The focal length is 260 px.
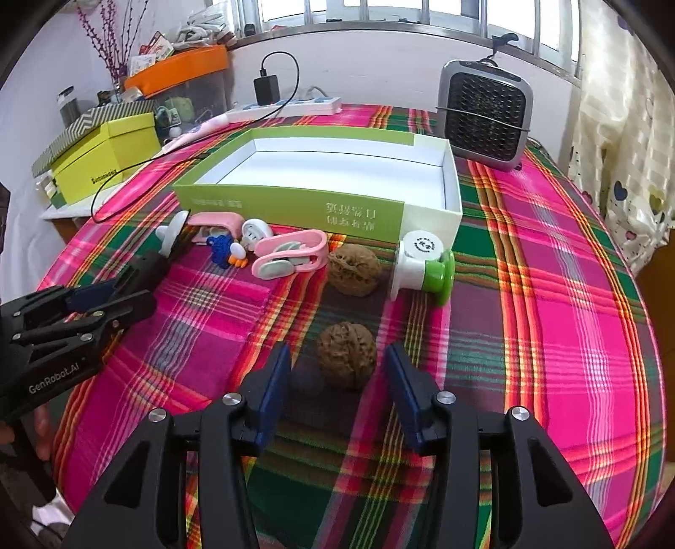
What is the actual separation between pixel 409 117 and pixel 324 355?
470mm

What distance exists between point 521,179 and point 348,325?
30.8cm

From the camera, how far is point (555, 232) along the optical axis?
0.596 feet

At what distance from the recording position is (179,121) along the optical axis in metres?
0.454

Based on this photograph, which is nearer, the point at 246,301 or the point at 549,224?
the point at 246,301

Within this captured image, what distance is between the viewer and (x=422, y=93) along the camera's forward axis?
1.515 feet

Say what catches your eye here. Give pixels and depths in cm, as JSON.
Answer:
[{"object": "stamp", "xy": [422, 266], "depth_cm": 13.1}]

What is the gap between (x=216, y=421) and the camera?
0.063 meters

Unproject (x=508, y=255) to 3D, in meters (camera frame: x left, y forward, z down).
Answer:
(-0.130, 0.164, -0.021)

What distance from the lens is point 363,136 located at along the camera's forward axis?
25.0 centimetres

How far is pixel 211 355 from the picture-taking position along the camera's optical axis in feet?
0.422

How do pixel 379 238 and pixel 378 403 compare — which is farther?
pixel 379 238

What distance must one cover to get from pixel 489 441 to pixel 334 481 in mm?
65

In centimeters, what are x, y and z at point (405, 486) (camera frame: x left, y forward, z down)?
(-3.0, 8.3, 8.7)

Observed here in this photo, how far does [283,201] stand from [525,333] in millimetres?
182

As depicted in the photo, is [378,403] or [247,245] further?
[247,245]

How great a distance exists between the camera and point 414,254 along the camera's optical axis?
14.4 centimetres

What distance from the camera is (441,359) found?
0.122 m
